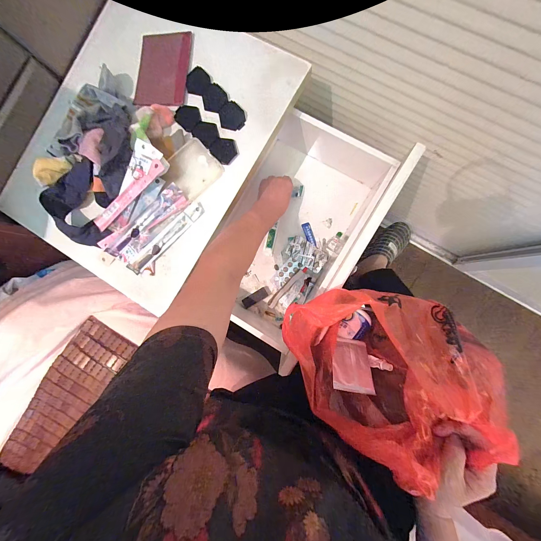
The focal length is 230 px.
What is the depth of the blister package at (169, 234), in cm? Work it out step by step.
Edge pixels: (132, 271), (200, 203)
Physical span ≈ 18.0 cm
Span in pixels = √((200 - 132)² + (271 - 203)²) = 96 px
Distance = focal length · physical span / span in pixels = 230 · 18.0 / 96 = 43.1 cm
